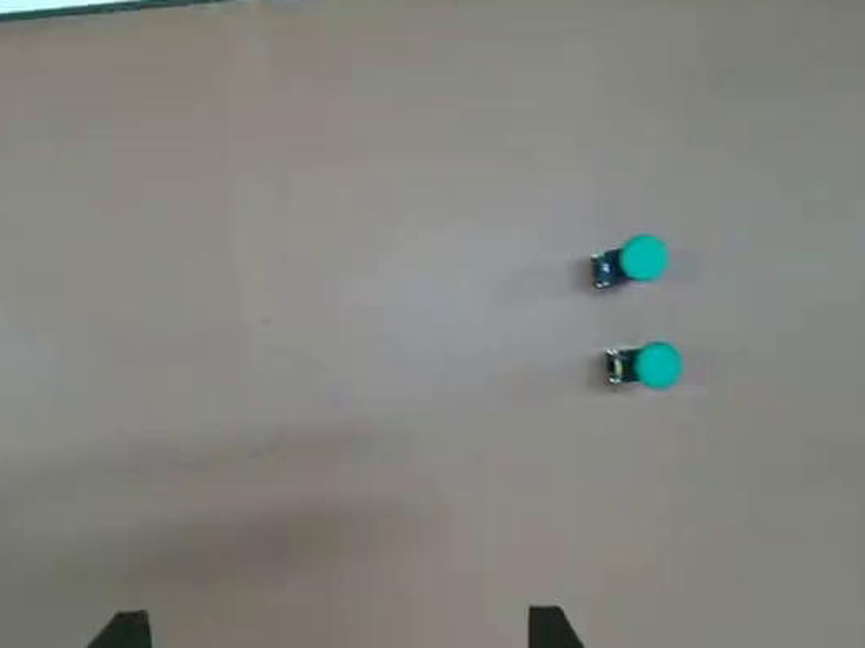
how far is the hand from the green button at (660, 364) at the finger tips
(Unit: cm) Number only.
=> 44.5
